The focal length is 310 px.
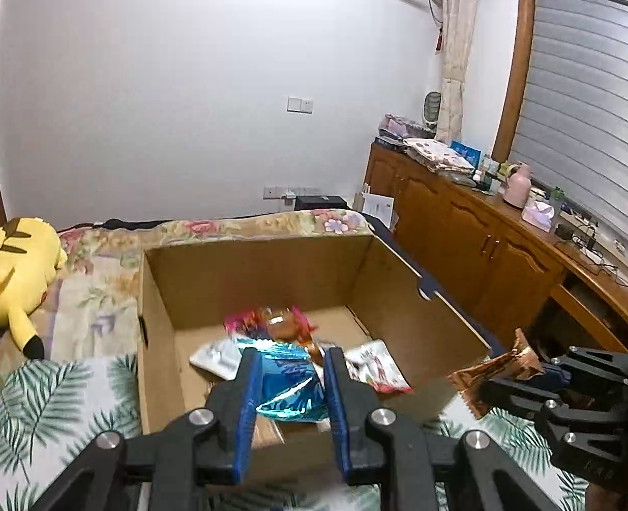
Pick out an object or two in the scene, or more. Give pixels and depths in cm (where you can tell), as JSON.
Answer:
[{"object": "shiny blue snack packet", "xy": [286, 387], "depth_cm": 12.4}, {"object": "yellow plush toy", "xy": [8, 275]}, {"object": "open cardboard box", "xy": [156, 315]}]

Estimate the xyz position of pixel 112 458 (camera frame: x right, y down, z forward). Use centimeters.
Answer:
(-5.1, 5.1, 5.4)

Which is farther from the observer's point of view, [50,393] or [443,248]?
[443,248]

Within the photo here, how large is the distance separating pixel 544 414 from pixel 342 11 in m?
2.17

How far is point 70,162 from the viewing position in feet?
4.46

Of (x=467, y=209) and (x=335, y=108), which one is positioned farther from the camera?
(x=335, y=108)

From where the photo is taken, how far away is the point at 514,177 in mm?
1389

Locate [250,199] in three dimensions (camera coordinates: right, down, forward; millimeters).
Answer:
(-424, -382, 2052)

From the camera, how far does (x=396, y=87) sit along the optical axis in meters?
1.99

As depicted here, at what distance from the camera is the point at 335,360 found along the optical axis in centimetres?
10.9

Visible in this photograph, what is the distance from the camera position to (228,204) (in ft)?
6.57

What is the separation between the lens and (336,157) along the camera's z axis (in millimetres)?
2137

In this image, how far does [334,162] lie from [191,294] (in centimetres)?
195.2

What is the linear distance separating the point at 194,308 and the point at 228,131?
5.350ft

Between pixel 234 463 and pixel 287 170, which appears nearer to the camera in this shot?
pixel 234 463

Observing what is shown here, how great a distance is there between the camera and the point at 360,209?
213.0cm

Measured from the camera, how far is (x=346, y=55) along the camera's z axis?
5.668ft

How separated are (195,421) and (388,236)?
1.37 meters
